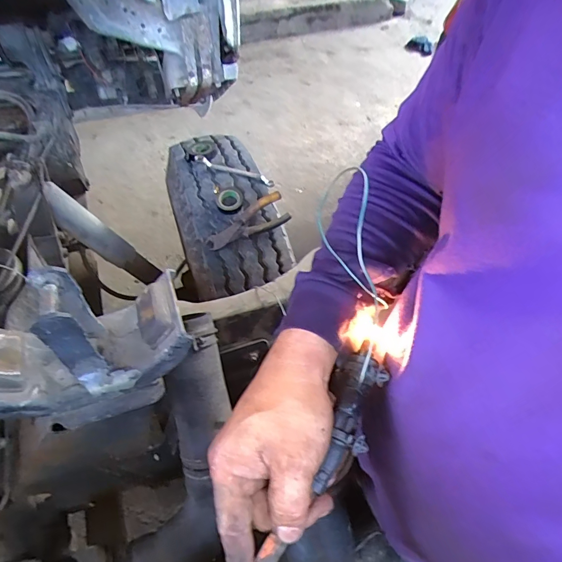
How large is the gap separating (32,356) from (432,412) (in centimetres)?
39.3

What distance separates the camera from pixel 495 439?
207 mm

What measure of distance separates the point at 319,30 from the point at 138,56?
1.828 meters

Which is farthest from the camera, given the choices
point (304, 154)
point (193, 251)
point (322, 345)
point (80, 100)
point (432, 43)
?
point (432, 43)

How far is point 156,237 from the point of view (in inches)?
57.47

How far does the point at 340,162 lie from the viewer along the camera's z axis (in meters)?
1.886

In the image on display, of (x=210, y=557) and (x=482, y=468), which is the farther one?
(x=210, y=557)

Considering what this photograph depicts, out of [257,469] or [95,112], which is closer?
[257,469]

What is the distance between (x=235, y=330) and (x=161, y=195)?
1.176 m

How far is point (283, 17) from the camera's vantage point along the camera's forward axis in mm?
2300

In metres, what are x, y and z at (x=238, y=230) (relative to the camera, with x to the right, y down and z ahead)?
(-0.076, -0.090, 0.713)

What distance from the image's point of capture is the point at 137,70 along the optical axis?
1183mm

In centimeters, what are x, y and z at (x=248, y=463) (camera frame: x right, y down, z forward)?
(-2.1, 12.0, 26.1)

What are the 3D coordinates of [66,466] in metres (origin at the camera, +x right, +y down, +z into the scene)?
(-0.280, 0.241, 0.519)

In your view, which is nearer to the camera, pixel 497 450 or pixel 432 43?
pixel 497 450

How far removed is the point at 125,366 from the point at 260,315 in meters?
0.211

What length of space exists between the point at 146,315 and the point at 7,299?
1.130ft

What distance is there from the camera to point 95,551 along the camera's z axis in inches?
25.28

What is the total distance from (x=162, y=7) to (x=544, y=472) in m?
0.964

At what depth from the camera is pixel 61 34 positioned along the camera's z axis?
924 millimetres

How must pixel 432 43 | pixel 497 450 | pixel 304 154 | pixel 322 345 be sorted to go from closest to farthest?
pixel 497 450 < pixel 322 345 < pixel 304 154 < pixel 432 43

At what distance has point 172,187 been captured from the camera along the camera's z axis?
2.689 ft

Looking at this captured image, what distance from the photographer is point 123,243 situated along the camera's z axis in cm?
87.5
